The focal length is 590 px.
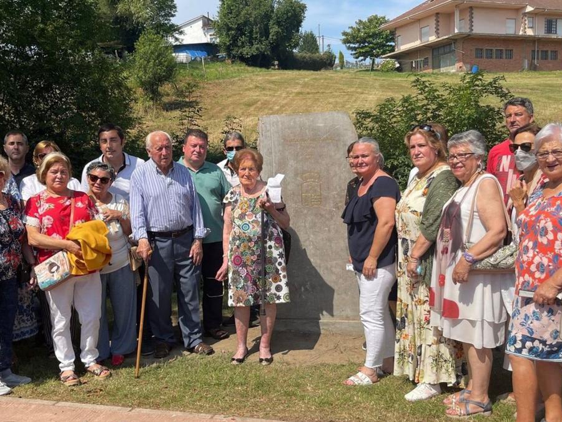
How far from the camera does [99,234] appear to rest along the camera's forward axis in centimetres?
441

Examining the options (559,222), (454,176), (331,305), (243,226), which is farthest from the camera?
(331,305)

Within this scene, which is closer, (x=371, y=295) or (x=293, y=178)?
(x=371, y=295)

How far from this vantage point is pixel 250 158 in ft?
15.8

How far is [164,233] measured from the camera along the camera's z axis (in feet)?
16.8

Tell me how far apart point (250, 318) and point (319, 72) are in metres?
34.0

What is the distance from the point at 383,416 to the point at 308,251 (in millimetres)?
2154

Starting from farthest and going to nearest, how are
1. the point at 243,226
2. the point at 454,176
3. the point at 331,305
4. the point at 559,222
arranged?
the point at 331,305
the point at 243,226
the point at 454,176
the point at 559,222

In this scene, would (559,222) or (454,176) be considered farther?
(454,176)

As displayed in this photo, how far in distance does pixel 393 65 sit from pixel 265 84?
1701 centimetres

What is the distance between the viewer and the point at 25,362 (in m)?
5.09

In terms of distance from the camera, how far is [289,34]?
51.5 meters

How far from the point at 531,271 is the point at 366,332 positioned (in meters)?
1.58

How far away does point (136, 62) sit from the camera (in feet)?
84.7

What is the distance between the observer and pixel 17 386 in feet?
14.7

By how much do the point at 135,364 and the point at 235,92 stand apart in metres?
25.8

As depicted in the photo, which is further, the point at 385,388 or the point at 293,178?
the point at 293,178

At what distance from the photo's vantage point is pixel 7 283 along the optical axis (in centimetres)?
439

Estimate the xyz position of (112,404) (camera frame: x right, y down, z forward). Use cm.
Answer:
(-119, 136, 410)

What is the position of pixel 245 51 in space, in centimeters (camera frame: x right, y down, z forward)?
(-301, -1333, 4894)

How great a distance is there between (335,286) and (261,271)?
1.10m

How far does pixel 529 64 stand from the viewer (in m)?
41.7

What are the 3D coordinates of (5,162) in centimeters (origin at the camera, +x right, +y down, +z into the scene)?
(-204, -36, 432)
